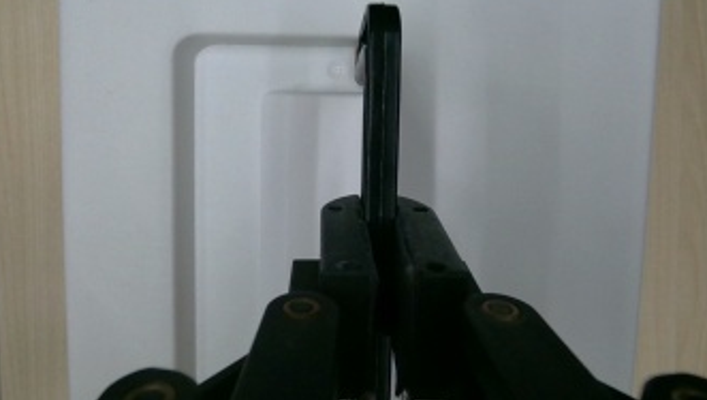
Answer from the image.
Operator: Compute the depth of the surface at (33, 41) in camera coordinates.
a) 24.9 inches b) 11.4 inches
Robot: b) 11.4 inches
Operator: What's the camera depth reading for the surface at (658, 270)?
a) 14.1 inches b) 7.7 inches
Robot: a) 14.1 inches
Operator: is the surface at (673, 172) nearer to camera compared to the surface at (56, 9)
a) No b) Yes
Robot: a) No
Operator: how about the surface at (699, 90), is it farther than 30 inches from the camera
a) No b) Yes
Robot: a) No
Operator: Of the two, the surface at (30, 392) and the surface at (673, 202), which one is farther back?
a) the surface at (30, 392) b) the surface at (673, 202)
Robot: b) the surface at (673, 202)
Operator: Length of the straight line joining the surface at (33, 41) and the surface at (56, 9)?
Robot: 1.0 inches
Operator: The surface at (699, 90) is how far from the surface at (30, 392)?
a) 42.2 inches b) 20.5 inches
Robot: b) 20.5 inches
